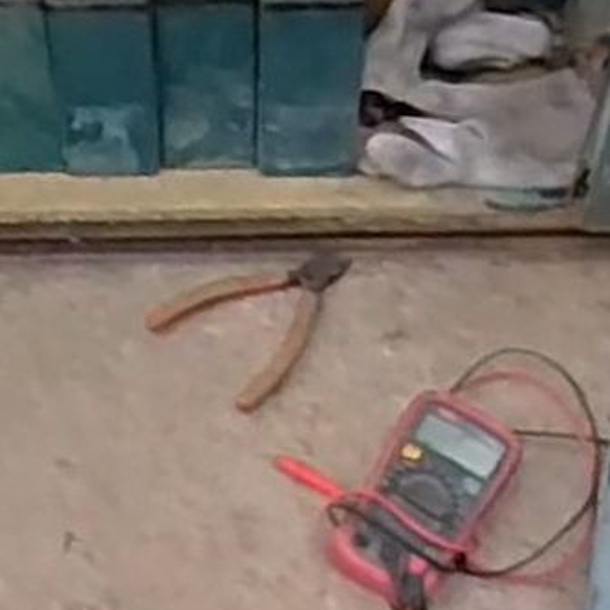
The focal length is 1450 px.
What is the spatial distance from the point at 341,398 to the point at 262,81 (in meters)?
0.248

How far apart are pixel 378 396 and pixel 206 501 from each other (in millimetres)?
143

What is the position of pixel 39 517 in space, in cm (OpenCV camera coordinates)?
(-17.5, 14.0, 93.9)

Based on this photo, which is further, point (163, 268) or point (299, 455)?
point (163, 268)

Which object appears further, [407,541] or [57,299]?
[57,299]

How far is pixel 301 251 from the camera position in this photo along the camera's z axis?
109.1 cm

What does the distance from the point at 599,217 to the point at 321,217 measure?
0.204 m

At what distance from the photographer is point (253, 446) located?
0.975m

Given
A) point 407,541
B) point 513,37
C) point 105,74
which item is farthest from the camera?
point 513,37

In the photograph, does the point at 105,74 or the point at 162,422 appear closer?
the point at 162,422

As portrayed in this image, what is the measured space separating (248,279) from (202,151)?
132mm

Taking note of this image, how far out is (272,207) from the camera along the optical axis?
3.681ft

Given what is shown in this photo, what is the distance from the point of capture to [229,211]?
1.117m

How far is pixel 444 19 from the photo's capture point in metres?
1.208

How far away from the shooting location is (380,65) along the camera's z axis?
121.5cm

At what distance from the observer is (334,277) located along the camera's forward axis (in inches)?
41.63

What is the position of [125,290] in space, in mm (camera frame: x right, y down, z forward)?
(-132, -11, 1066)

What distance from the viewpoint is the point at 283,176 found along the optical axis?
114.7 cm

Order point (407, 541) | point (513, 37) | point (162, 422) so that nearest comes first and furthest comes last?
point (407, 541)
point (162, 422)
point (513, 37)

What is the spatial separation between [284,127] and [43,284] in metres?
0.216

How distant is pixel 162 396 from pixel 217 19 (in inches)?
10.85

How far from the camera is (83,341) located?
1.035m

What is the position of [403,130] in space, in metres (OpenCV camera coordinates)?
(0.074, -0.131, 1.133)
